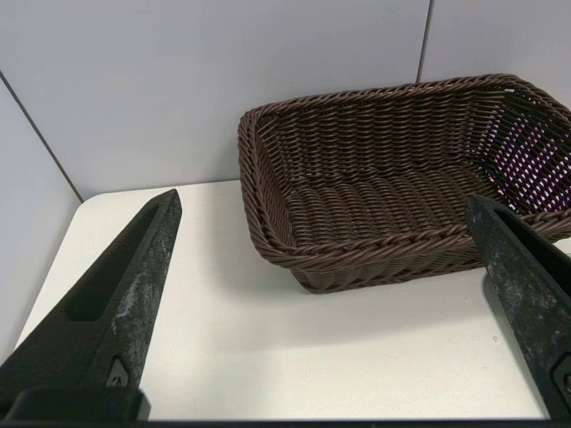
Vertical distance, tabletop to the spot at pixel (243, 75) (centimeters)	13.2
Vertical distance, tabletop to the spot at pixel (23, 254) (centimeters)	3.4
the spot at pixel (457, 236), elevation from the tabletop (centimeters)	9.9
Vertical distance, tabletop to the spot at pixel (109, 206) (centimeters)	0.0
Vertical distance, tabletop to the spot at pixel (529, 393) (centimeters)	0.0
